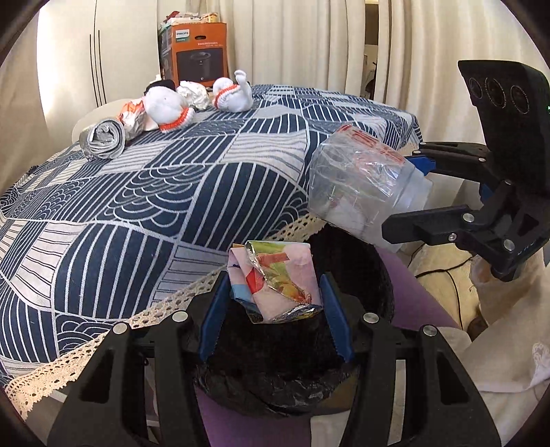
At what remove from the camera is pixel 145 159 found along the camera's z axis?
0.169m

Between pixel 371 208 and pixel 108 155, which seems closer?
pixel 371 208

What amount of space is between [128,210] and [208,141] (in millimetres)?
115

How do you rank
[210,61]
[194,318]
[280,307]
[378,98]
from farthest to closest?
[210,61], [378,98], [280,307], [194,318]

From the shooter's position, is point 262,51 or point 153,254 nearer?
point 153,254

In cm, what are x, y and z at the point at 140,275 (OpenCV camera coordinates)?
(-7.3, 2.8, 9.6)

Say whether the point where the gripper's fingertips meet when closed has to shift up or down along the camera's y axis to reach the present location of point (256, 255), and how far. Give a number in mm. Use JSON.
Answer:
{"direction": "up", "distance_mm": 18}

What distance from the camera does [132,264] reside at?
0.306 ft

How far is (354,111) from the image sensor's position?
1.036ft

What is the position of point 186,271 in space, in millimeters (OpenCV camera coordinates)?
(-52, 28, 116)

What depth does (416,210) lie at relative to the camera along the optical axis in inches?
4.16

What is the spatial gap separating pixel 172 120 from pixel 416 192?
25.6 cm

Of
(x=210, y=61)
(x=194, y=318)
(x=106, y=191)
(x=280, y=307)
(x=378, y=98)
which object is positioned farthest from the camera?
(x=210, y=61)

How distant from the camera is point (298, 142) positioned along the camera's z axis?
180 millimetres

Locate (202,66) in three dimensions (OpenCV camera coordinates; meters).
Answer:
(-0.485, -1.064, 1.077)

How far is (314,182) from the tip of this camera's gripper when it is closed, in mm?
67

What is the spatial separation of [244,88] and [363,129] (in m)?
0.170

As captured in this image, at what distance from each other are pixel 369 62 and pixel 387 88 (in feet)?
0.612

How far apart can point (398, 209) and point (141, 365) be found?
0.487ft

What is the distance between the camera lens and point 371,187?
0.113 metres

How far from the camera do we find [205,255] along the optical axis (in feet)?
0.404

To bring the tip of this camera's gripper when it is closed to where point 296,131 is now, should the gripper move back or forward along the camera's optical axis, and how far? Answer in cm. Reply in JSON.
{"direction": "forward", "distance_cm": 7.2}

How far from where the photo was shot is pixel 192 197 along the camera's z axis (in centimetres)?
12.0

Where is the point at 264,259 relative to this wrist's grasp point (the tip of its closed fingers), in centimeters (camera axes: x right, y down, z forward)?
(-0.5, -1.6, -2.1)

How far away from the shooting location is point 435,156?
0.133 meters

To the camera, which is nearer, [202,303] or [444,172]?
[202,303]

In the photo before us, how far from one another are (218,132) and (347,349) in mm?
225
